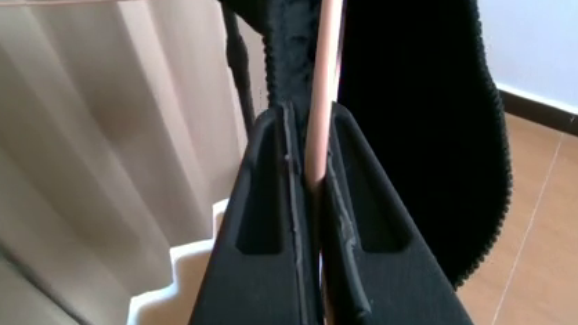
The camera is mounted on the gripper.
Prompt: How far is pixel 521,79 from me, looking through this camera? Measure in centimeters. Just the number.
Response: 157.6

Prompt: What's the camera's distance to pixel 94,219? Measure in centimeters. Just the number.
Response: 98.8

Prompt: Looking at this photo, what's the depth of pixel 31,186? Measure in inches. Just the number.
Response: 33.0

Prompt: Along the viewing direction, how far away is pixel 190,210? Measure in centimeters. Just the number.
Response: 126.9

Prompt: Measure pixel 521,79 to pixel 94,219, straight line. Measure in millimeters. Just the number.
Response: 1433

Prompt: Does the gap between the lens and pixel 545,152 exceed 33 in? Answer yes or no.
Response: Yes

